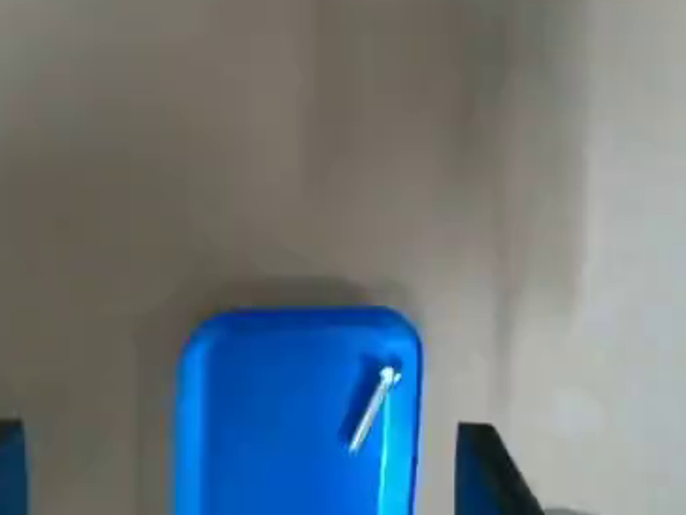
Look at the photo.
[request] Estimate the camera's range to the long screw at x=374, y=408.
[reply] 26.6 cm, roughly.
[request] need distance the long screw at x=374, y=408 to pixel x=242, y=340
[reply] ~5.4 cm
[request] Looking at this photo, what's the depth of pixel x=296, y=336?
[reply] I'd say 25.3 cm.
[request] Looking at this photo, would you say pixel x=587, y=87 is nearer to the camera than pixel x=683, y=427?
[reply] Yes
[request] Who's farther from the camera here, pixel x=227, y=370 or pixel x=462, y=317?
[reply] The farther one is pixel x=462, y=317.
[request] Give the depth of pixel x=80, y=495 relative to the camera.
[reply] Around 25.3 cm.
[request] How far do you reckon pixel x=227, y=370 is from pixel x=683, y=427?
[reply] My estimate is 20.8 cm.
